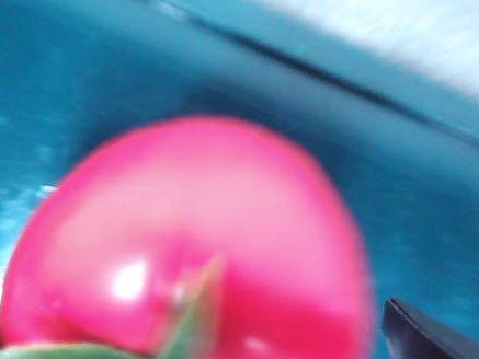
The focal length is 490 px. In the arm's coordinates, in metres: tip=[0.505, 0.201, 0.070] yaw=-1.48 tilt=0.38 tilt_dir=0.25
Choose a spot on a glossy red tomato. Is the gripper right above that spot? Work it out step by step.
Glossy red tomato: at (181, 193)
Going straight down, the gripper lands at: (204, 316)
Error right in the image ≈ -0.002 m
Error up in the image ≈ 0.030 m
Image right, in the arm's axes = (cos(yaw), sin(yaw)) = (cos(-1.48), sin(-1.48)) = (0.091, -0.996)
Image up, in the arm's axes = (-sin(yaw), cos(yaw)) = (0.996, 0.091)
Move = error right * image right + error up * image up = -0.002 * (0.091, -0.996) + 0.030 * (0.996, 0.091) = (0.030, 0.005) m
New position = tip + move = (0.505, 0.201) + (0.030, 0.005) = (0.535, 0.206) m
Distance to move = sqrt(0.030^2 + 0.005^2) = 0.030 m
Lined up (within 0.02 m)? 0.030 >= 0.02, so no
